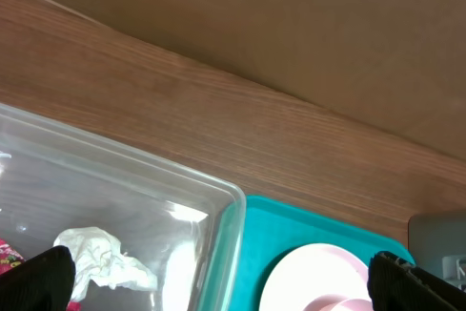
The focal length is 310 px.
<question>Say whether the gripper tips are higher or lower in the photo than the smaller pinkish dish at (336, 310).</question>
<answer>higher</answer>
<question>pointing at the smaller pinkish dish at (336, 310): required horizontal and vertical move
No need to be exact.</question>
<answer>right by 0.15 metres, down by 0.29 metres</answer>
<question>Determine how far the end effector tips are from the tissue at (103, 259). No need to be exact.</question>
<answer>0.26 metres</answer>
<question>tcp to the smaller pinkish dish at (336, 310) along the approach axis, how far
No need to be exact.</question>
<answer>0.21 metres</answer>
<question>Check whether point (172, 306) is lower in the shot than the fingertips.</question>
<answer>yes</answer>
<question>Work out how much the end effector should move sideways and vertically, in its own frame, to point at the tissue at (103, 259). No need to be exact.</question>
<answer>left by 0.12 metres, down by 0.16 metres</answer>
